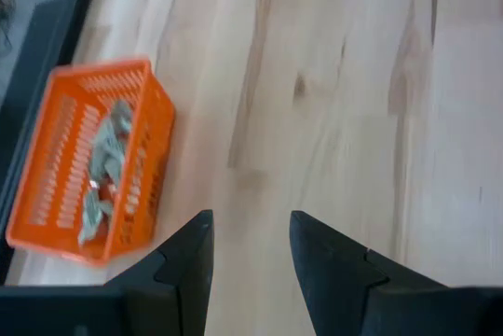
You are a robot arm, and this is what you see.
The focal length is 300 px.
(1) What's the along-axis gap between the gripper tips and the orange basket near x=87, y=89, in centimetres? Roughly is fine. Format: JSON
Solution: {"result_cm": 19}
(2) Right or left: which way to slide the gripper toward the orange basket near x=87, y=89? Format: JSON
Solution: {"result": "left"}
